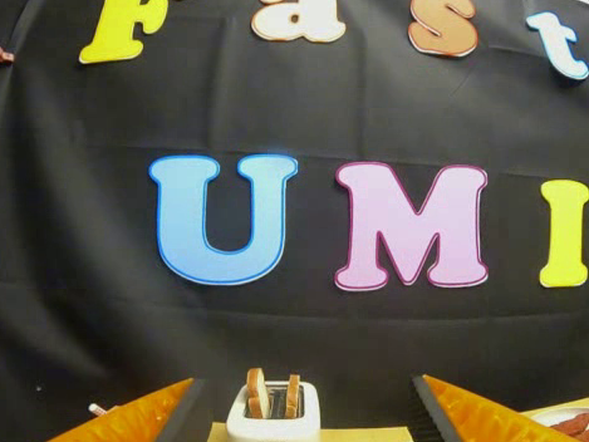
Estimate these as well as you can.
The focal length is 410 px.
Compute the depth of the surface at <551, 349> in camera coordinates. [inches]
31.8
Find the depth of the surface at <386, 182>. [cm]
83.7
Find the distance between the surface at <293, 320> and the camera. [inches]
31.3
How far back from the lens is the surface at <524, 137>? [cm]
88.1
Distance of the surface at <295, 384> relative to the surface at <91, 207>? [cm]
59.0
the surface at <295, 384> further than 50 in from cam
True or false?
false
